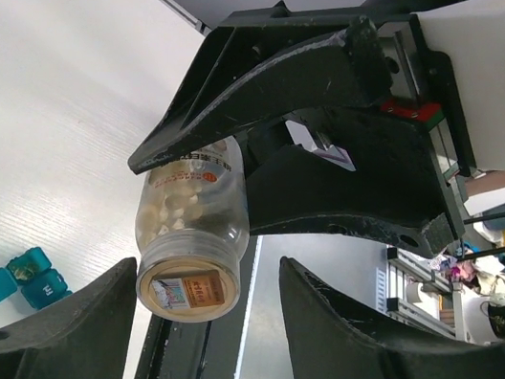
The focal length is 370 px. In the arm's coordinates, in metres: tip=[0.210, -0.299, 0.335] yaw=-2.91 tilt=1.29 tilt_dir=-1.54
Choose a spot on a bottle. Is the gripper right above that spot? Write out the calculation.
Bottle: pixel (191, 222)
Spot straight below the gripper: (208, 264)
Gap right in the picture ~ -0.011 m
Gap up in the picture ~ 0.015 m
Picture right, in the arm's axes = (cos(yaw), sin(yaw)) = (cos(-2.91), sin(-2.91)) = (-0.973, -0.230)
Picture up, in the arm's axes = (-sin(yaw), cos(yaw)) = (0.230, -0.973)
Move = gap right * picture right + gap up * picture up = -0.011 * (-0.973, -0.230) + 0.015 * (0.230, -0.973) = (0.014, -0.012) m
New position = tip + move = (0.210, -0.299) + (0.014, -0.012) = (0.224, -0.311) m
Length of the move = sqrt(0.014**2 + (-0.012)**2) = 0.018 m
Lined up (within 0.02 m)? 0.018 < 0.02, so yes
